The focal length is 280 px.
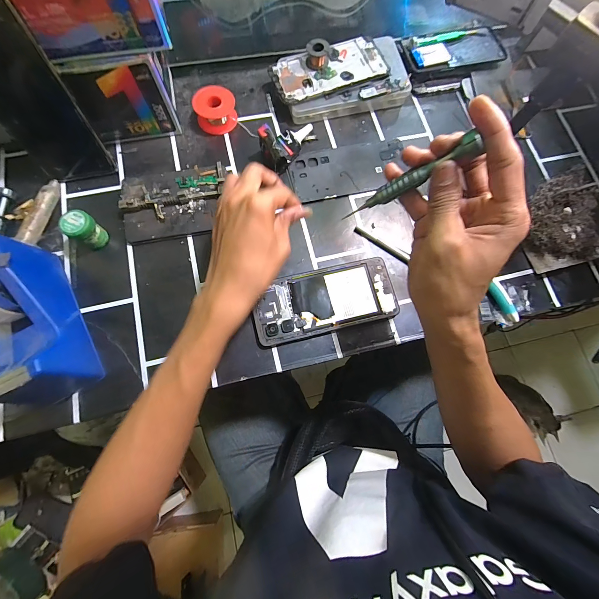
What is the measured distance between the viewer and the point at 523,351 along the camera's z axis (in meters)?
1.139

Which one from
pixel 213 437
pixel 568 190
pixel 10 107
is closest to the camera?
pixel 10 107

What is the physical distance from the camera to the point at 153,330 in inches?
12.43

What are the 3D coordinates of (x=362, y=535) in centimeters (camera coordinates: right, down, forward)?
(5.7, 21.6, 25.6)

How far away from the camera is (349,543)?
0.820 feet

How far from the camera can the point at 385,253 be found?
0.347 meters

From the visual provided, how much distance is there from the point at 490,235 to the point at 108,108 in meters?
0.416

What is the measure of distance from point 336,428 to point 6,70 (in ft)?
1.817

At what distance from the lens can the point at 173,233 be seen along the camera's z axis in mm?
339

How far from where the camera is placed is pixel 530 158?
40.9cm

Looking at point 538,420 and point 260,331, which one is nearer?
point 260,331

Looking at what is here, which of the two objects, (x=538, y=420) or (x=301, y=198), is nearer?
(x=301, y=198)

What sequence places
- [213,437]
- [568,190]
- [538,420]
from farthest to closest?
[538,420], [213,437], [568,190]

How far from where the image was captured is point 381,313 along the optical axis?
328 mm

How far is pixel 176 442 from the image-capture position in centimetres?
24.7

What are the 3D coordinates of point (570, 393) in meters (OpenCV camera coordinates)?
(1.070, 0.373, 1.109)

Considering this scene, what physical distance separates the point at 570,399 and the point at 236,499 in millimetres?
1335

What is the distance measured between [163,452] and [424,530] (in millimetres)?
236

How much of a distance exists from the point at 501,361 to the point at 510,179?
3.853 ft

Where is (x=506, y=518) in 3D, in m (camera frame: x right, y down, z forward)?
(0.189, 0.199, 0.256)

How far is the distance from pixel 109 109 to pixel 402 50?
0.402 m

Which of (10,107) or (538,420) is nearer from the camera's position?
(10,107)

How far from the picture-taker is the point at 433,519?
0.260 m
